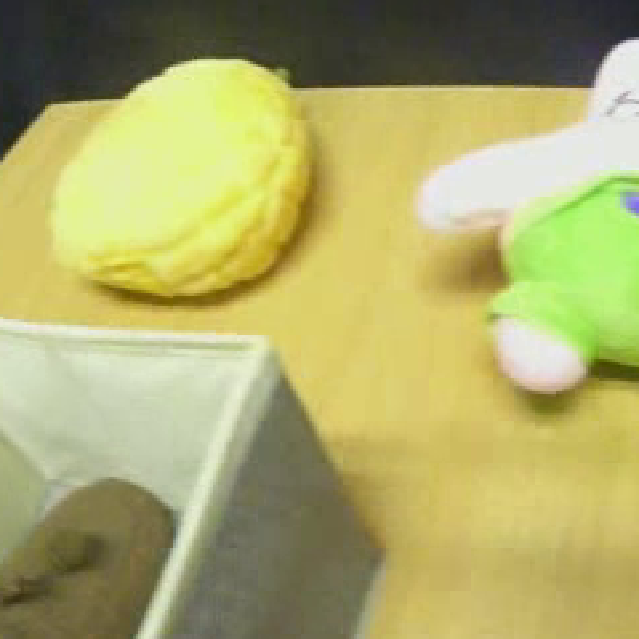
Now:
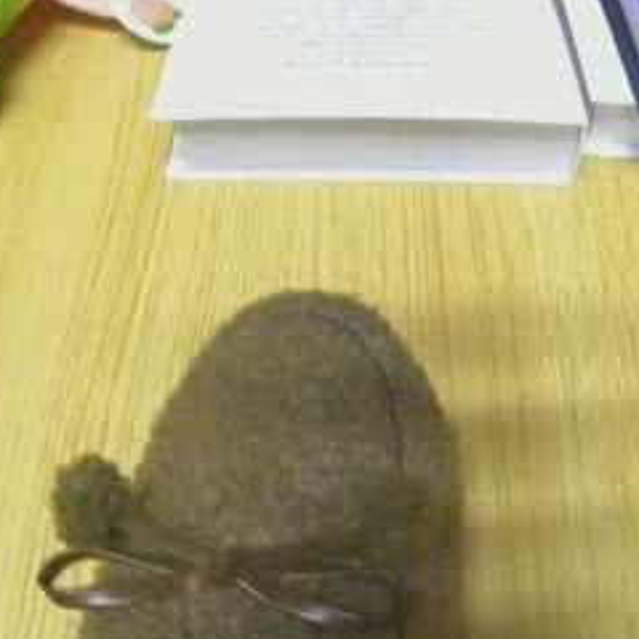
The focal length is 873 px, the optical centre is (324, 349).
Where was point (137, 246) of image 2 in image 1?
out of view
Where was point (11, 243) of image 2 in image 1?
out of view
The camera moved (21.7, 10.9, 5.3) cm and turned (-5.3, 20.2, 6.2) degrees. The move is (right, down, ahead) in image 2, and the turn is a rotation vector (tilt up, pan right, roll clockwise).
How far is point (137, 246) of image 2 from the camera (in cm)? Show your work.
Match in image 1: out of view, so can't triangulate
Depth by eye ≈ 32.7 cm
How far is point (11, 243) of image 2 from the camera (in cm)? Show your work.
Match in image 1: out of view, so can't triangulate
Depth by eye ≈ 33.2 cm
